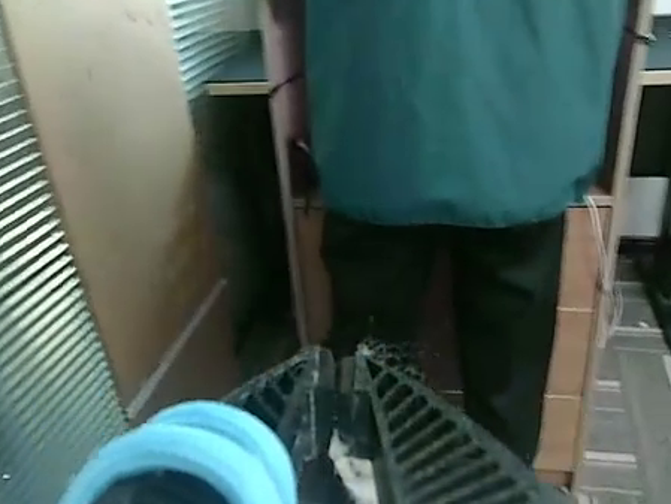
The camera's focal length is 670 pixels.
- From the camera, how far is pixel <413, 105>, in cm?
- roughly 64.2 centimeters
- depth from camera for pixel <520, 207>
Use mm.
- roughly 687 millimeters
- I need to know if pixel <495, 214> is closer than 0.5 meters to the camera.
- no
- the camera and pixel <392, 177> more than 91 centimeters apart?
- no
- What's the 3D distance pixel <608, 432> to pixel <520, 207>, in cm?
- roughly 89.7 centimeters
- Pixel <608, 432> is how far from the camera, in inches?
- roughly 54.2 inches
